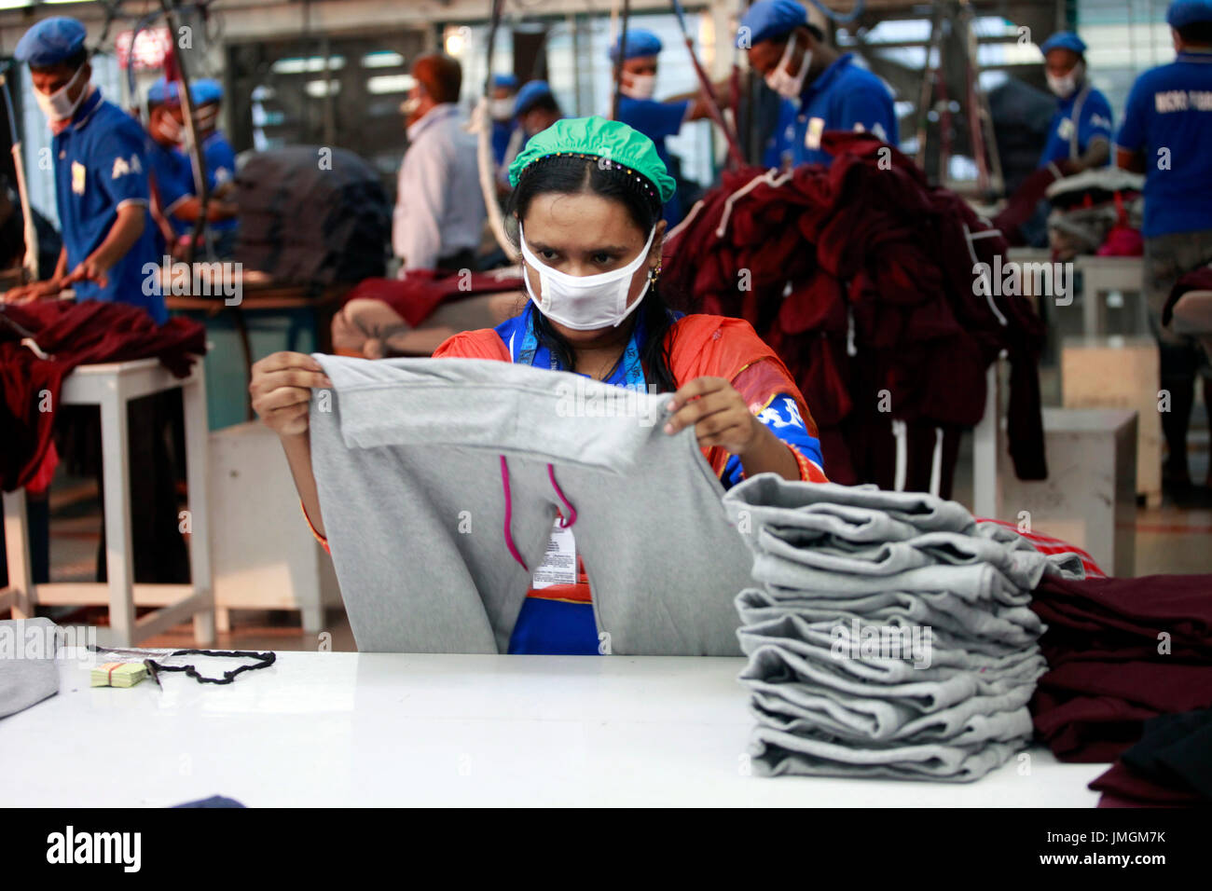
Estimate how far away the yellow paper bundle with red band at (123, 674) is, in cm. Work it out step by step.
Edges: (90, 674), (148, 674)
Actual span ≈ 6.7 cm
Span in pixels = 148 - 90 = 58 px
Focal length ≈ 1210 px
Depth = focal length × actual span / span in pixels = 1210 × 6.7 / 58 = 139.8 cm
